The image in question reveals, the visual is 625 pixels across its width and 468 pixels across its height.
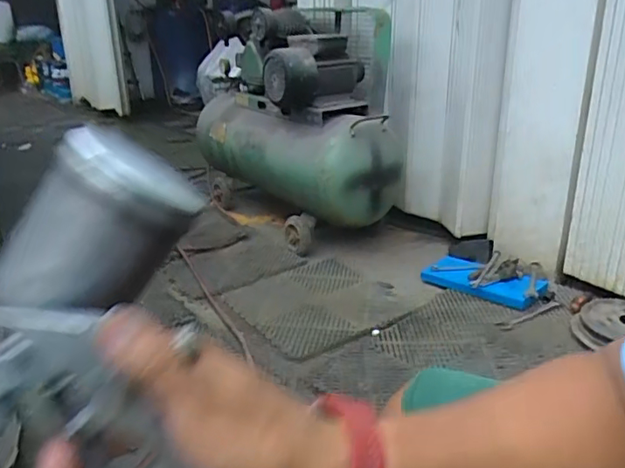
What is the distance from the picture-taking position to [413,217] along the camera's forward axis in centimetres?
187.9

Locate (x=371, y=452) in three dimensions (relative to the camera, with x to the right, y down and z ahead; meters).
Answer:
(0.031, 0.114, 0.281)

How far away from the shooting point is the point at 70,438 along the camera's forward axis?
26.5 centimetres

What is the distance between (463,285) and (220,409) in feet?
4.265

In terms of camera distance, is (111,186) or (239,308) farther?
(239,308)

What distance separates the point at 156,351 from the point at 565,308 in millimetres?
1298

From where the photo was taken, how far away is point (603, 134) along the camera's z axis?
1.256 meters

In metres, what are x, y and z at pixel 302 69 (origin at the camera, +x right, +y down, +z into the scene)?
(-0.028, -0.473, 1.540)

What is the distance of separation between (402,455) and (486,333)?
1.060 meters

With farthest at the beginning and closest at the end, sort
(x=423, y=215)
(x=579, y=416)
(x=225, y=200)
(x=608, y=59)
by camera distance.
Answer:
(x=225, y=200)
(x=423, y=215)
(x=608, y=59)
(x=579, y=416)

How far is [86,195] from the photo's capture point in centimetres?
25.9

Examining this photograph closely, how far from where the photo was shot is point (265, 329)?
1.355 m

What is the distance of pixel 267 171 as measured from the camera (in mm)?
1744

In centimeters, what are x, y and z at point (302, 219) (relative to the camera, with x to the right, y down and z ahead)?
(-3.3, -4.6, 170.2)

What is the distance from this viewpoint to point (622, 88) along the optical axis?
121.1 cm

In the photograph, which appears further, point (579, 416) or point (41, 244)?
point (579, 416)

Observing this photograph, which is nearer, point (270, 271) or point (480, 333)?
point (480, 333)

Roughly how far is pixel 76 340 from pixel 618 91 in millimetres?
1311

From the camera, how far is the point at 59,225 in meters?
0.269

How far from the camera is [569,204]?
1.388m

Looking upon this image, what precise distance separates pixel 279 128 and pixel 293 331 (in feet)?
2.212

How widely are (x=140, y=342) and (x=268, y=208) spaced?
1.848 m

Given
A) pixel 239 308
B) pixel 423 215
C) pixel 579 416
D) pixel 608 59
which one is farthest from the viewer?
pixel 423 215
